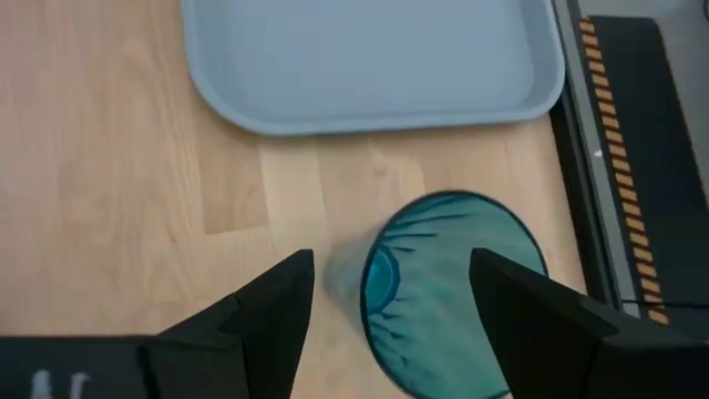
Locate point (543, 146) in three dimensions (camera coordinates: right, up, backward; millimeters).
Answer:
(188, 56, -357)

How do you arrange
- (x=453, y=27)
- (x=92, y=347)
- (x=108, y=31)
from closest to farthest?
(x=92, y=347) → (x=108, y=31) → (x=453, y=27)

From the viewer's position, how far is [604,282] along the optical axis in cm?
34.1

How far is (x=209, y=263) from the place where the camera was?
0.261m

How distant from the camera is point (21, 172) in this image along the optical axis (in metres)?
0.237

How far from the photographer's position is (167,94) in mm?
268

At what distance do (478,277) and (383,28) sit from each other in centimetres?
28.8

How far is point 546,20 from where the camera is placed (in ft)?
1.182

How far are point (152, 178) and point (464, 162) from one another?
0.258 meters

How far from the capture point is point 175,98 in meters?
0.269

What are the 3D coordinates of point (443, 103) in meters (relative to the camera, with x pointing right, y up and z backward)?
(0.082, 0.091, -0.332)

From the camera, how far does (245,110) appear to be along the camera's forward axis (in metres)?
0.277

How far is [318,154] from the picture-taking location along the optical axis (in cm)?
29.4

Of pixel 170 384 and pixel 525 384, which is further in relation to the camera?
pixel 525 384

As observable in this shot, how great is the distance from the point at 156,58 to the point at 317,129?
132mm

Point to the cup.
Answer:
[453, 290]

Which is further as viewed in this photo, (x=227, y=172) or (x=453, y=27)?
(x=453, y=27)

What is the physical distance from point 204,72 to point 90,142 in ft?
0.305
